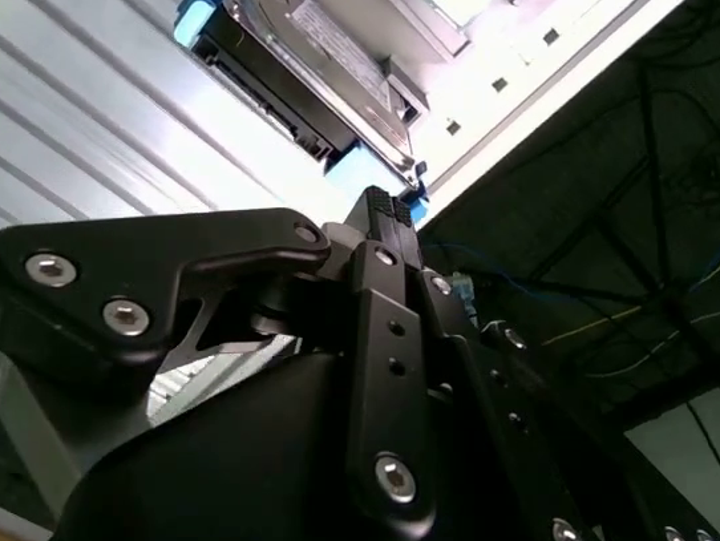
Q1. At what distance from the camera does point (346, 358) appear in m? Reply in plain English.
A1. The distance from the camera to point (346, 358) is 0.091 m.

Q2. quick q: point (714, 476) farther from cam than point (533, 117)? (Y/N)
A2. Y.

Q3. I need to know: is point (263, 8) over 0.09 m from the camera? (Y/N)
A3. Y.

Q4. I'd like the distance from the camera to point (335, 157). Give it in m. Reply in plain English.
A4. The estimated depth of point (335, 157) from the camera is 0.203 m.

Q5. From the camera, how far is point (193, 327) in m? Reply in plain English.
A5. The depth of point (193, 327) is 0.096 m.

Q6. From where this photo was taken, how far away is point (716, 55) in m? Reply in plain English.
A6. Point (716, 55) appears at a camera distance of 1.111 m.

